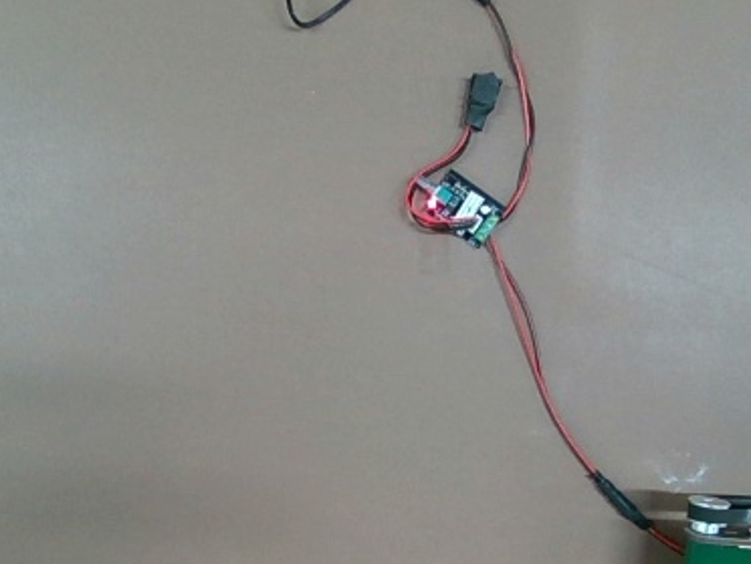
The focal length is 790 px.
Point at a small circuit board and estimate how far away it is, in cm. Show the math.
Position in the image: (459, 201)
Edges: (436, 188), (493, 230)
Size in the image = √((493 − 436)² + (230 − 188)²) = 71 px
Real size ≈ 5.0 cm
Distance from the camera = focal length × real size ÷ size in the image = 790 × 5.0 ÷ 71 = 55.6 cm
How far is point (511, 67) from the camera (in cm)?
54.9
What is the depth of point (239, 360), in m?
0.569
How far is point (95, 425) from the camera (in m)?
0.571
